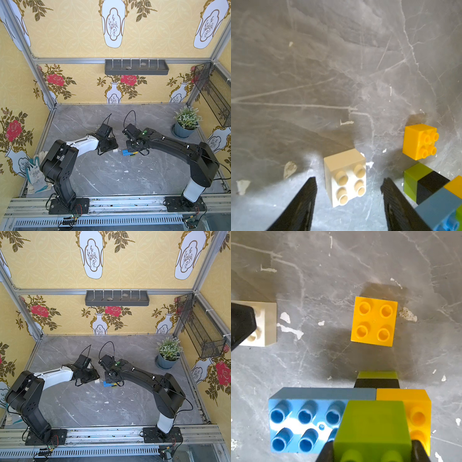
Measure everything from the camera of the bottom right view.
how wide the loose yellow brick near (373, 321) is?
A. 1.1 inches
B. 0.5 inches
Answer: A
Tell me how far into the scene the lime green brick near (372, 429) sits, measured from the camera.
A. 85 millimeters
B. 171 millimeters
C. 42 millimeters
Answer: A
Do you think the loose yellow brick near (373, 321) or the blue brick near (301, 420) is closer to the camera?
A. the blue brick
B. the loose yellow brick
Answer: A
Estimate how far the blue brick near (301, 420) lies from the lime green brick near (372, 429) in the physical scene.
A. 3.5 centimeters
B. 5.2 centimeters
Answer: B
